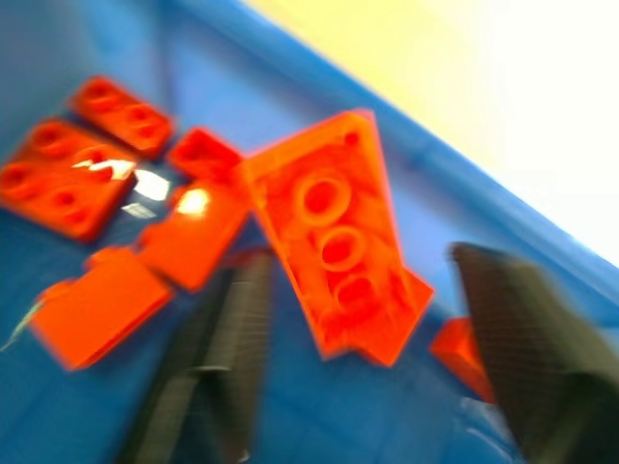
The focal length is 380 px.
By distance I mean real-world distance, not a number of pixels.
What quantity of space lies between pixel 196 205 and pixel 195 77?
50 millimetres

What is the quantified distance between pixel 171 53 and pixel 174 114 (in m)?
0.022

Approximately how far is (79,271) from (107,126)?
51 mm

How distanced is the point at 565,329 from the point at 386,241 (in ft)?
0.164

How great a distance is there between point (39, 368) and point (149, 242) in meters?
0.046

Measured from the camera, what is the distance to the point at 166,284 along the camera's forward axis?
0.119 meters

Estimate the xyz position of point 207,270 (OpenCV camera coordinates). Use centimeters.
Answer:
(-3.1, 1.2, 12.1)

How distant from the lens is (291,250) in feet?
0.328

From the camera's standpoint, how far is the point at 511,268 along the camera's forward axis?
0.253 ft

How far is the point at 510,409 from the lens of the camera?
0.071 metres

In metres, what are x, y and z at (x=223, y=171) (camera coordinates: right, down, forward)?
(-0.028, -0.021, 0.135)

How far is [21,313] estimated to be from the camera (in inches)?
4.35

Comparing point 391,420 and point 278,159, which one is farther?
point 391,420

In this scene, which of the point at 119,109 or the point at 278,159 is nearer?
the point at 278,159

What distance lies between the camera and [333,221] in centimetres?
10.1

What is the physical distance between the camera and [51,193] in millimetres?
119

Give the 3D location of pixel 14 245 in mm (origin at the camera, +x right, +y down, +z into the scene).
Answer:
(-90, 4, 117)

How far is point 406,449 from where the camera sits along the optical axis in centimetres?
12.7

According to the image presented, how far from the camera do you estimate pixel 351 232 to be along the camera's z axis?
4.06 inches

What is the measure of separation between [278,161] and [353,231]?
0.028 meters

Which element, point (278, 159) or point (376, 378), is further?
point (376, 378)
